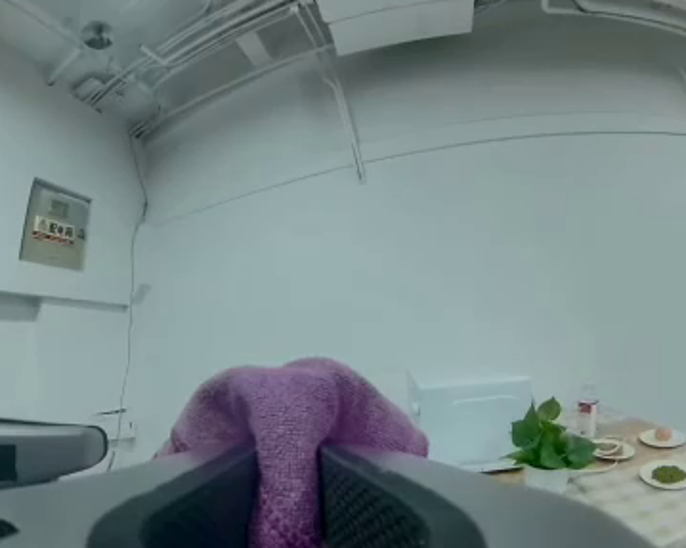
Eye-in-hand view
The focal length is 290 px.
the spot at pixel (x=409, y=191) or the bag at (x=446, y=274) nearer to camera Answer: I can't tell, because I don't see any bag.
So how far away from us is the purple cloth at (x=291, y=413) in this picture? Answer: 0.076 metres
How far off is the spot at pixel (x=289, y=491) from whoever took this picture? Answer: 0.068 metres
